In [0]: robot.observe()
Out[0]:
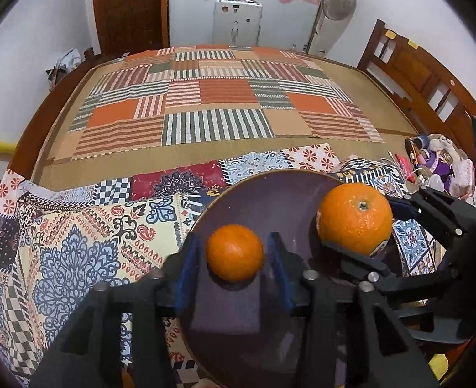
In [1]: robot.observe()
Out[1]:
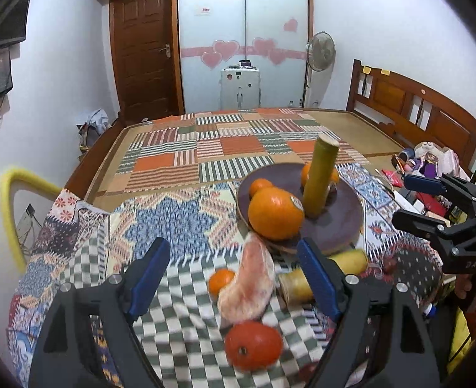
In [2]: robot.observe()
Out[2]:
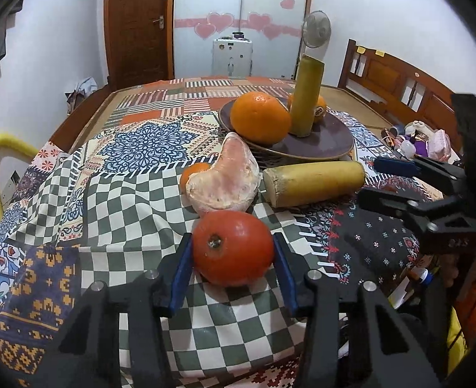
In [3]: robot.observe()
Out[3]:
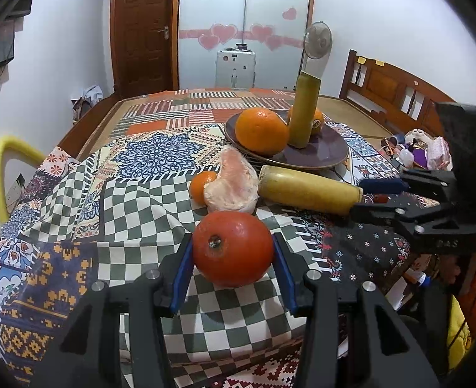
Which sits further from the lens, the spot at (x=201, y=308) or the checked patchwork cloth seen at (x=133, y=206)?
checked patchwork cloth seen at (x=133, y=206)
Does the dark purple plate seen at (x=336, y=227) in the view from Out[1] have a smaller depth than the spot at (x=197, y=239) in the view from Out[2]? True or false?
False.
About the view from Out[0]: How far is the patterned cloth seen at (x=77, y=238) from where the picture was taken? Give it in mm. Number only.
134
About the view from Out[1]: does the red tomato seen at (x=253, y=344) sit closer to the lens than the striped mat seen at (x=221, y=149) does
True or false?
True.
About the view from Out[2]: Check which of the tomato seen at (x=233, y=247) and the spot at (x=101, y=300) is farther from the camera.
tomato seen at (x=233, y=247)
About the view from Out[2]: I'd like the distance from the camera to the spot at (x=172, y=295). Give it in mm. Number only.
67
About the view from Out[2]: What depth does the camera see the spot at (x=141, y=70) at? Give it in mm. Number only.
1944
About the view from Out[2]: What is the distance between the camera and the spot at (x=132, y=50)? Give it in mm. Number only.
1691
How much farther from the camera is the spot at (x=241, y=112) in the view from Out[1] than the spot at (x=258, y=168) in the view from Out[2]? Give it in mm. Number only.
1041
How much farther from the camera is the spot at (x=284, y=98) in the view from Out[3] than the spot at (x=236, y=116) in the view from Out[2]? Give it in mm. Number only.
948
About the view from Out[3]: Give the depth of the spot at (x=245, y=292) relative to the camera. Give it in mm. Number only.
126
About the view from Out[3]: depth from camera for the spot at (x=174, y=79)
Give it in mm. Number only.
1724
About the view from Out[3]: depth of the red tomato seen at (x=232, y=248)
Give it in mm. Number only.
93
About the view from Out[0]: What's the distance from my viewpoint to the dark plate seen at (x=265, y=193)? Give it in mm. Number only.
156
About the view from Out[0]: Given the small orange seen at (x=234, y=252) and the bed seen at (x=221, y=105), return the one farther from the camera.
bed
